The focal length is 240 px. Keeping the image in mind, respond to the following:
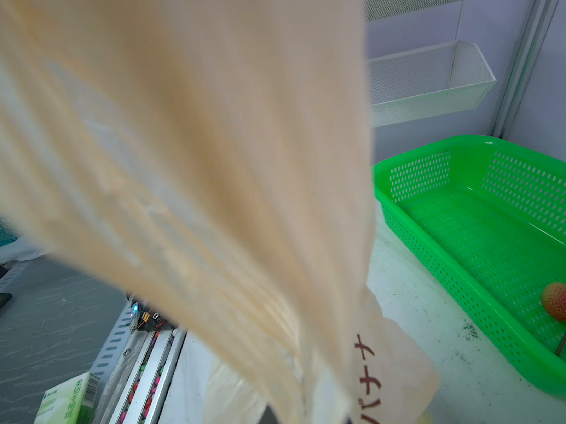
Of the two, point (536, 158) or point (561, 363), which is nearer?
point (561, 363)

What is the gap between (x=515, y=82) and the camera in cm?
49.6

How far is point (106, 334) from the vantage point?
42.2cm

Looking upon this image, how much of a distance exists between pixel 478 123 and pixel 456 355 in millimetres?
563

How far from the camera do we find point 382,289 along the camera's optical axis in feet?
1.170

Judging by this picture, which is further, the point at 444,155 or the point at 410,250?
the point at 444,155

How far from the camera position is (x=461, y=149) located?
0.428 meters

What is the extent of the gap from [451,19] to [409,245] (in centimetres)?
43.8

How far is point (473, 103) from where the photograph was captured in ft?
1.355

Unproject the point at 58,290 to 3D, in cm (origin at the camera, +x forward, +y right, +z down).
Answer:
(52.7, -45.4, 14.9)

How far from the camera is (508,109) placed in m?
0.532

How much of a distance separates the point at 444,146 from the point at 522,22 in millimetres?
314

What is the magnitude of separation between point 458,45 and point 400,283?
0.463 metres

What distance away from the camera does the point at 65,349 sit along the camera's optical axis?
0.418 metres

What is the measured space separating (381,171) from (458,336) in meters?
0.260

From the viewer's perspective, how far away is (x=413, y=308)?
12.85 inches

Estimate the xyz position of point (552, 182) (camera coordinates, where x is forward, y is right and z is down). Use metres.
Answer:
(0.330, 0.412, -0.042)

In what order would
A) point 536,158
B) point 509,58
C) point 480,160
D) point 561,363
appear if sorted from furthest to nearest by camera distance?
point 509,58, point 480,160, point 536,158, point 561,363

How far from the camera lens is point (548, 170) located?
0.333 m

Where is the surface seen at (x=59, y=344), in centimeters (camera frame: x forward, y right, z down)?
(42.8, -36.4, 20.4)

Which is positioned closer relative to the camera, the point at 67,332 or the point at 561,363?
the point at 561,363

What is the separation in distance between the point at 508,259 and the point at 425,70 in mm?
372

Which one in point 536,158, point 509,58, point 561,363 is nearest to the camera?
point 561,363
